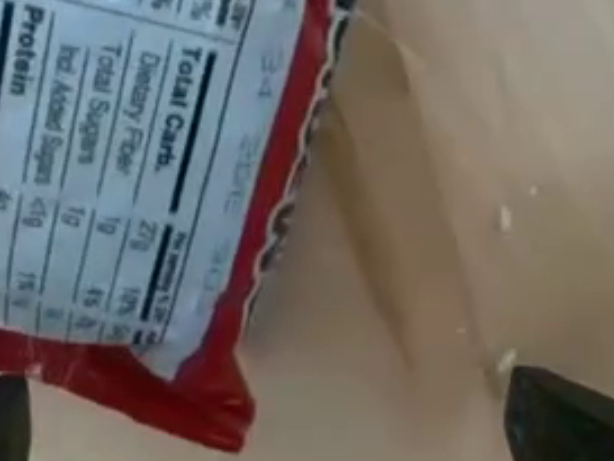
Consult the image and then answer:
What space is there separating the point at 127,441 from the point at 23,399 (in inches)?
1.12

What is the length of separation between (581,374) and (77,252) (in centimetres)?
7.4

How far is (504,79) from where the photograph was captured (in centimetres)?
10.3

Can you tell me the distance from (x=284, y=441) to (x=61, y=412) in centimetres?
3.7

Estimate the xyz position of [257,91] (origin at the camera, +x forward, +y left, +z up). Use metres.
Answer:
(0.079, 0.005, 0.015)

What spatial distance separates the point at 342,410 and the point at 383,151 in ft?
0.131

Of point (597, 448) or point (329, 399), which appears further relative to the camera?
point (329, 399)

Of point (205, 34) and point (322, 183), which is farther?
point (322, 183)

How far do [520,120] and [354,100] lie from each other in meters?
0.022

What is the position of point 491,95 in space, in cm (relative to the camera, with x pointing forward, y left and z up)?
(10.3, -2.4, 1.8)

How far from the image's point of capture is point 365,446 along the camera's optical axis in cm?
11.4

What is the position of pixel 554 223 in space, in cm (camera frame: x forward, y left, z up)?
(10.6, -3.3, 0.1)

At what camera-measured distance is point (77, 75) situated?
0.072 metres

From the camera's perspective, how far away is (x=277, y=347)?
0.112 m

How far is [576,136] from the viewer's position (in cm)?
10.3

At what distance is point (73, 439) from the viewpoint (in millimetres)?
117

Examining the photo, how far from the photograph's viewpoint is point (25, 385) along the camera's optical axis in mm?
94

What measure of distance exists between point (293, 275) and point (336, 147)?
2.0 centimetres

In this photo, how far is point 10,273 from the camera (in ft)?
0.258

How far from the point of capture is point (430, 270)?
0.354 ft
